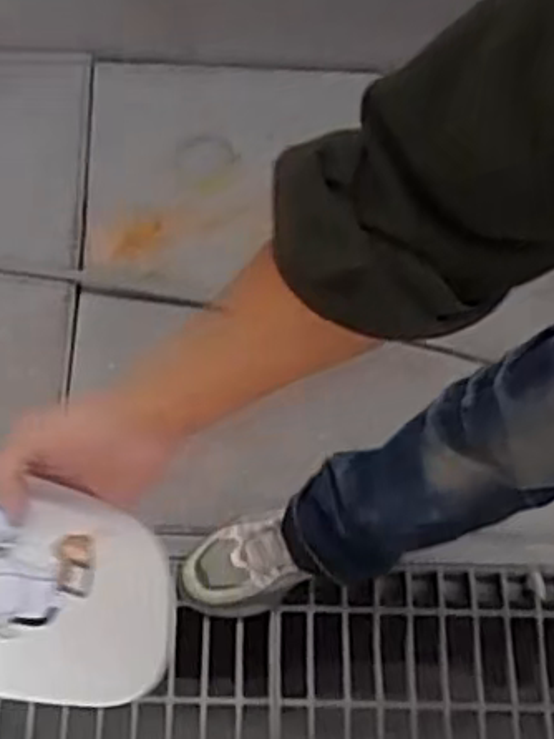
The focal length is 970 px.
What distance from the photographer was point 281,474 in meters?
1.201

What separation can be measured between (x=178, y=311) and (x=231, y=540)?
0.378 metres

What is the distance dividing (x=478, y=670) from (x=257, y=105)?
2.923 ft

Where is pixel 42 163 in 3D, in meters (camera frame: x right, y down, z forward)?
(-0.338, -0.287, 1.460)

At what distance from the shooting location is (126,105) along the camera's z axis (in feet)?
4.759

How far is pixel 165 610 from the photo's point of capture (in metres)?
0.566

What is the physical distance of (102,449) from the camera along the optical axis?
1.844 ft

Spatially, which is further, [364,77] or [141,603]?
[364,77]

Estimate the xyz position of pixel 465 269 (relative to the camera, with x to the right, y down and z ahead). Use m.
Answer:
(0.087, -0.044, 0.471)

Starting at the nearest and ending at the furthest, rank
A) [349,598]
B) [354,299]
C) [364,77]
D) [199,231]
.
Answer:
[354,299]
[349,598]
[199,231]
[364,77]

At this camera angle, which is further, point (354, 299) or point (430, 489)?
point (430, 489)

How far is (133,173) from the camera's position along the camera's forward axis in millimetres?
1395

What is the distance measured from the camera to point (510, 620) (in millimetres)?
1133

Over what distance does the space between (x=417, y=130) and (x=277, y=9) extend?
1063 millimetres

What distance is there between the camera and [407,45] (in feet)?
4.893

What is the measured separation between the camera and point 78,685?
0.511m

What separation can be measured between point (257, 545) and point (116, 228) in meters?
0.518

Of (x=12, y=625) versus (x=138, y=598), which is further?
(x=138, y=598)

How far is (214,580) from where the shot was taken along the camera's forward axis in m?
1.072

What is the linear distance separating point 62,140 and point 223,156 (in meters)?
0.233

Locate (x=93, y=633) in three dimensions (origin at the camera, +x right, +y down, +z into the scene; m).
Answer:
(-0.104, 0.149, 0.534)

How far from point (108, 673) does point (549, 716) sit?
739 millimetres

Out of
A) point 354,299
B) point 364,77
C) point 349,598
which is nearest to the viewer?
point 354,299
